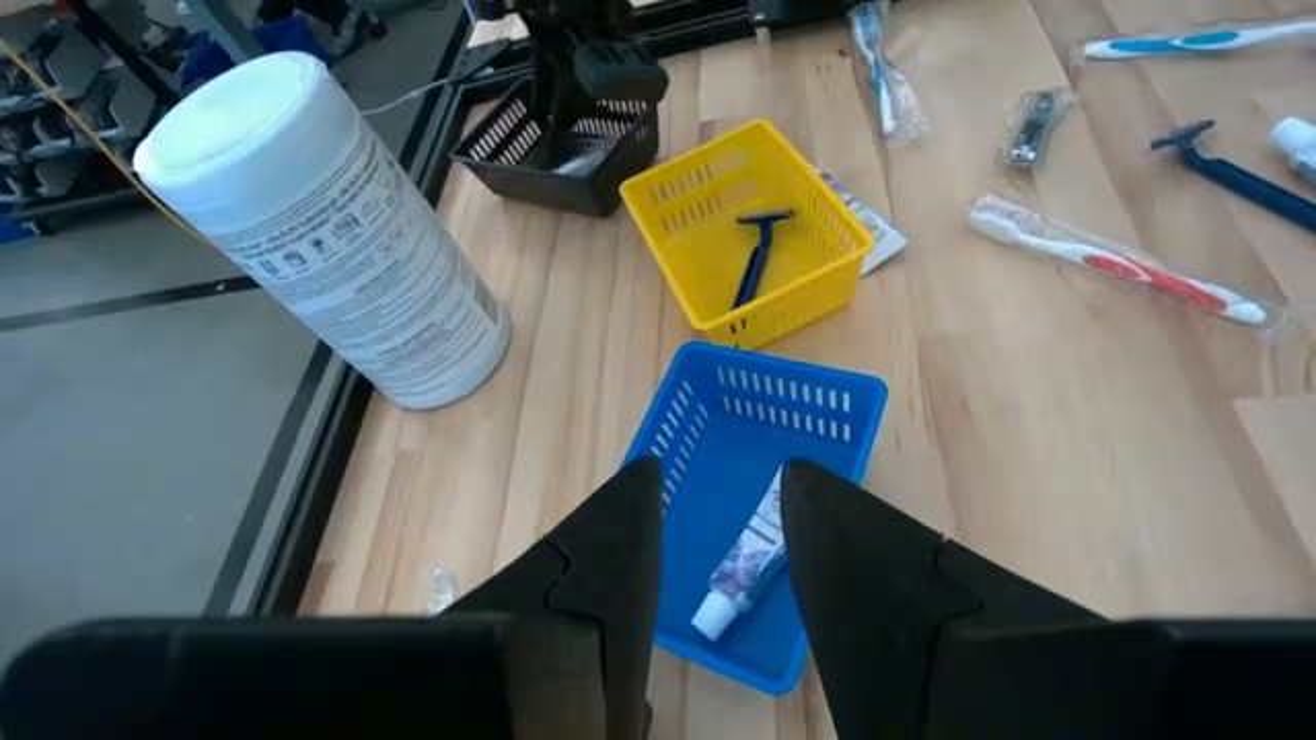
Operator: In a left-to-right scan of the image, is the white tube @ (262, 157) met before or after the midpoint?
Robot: before
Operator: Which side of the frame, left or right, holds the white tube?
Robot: left
